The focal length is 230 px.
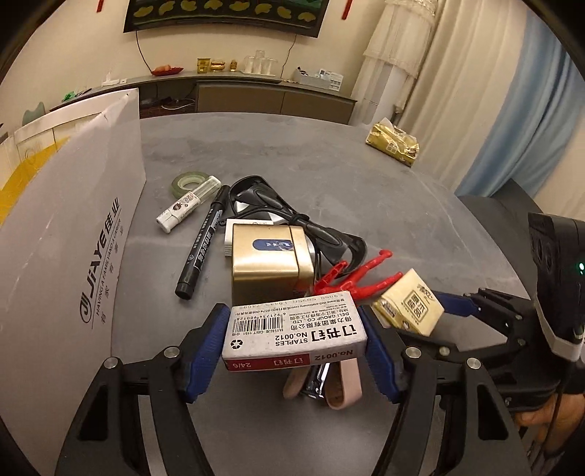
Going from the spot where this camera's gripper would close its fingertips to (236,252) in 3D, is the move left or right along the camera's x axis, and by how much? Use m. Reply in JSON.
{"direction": "left", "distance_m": 0.034}

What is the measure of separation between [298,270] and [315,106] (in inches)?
63.85

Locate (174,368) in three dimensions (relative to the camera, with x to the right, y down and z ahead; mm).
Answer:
(-43, 44, 66)

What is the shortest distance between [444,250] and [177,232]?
344 mm

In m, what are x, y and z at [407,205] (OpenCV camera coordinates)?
(0.189, -0.071, 0.334)

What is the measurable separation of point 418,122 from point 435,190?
1.514 metres

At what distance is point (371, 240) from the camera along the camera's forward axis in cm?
24.8

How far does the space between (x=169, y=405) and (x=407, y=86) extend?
206.4cm

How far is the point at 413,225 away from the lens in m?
0.296

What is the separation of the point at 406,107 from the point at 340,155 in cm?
166.7

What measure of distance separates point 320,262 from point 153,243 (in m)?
0.151

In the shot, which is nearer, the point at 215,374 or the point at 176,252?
the point at 215,374

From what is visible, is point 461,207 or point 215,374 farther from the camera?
point 461,207

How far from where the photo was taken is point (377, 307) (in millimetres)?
152

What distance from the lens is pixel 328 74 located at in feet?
4.701

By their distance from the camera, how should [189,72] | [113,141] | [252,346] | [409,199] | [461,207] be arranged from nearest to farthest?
[252,346], [113,141], [409,199], [461,207], [189,72]

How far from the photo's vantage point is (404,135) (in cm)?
47.6

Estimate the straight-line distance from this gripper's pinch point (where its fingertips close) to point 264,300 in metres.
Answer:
0.028

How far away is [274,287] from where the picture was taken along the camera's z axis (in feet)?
0.459

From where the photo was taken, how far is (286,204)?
232 millimetres

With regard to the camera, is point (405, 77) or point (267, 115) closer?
point (267, 115)

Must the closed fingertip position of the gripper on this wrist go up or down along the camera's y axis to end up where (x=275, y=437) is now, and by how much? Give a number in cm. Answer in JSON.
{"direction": "down", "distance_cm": 8.4}

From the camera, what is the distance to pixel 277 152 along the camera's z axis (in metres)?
0.341

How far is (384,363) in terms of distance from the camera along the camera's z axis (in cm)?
7.4

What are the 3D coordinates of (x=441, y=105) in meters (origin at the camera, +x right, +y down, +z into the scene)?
(1.143, -1.098, 1.189)

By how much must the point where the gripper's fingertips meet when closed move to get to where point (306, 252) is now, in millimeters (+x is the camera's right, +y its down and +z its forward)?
(9, -32, 17)

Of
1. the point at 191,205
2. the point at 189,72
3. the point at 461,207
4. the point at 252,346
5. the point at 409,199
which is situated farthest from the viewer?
the point at 189,72
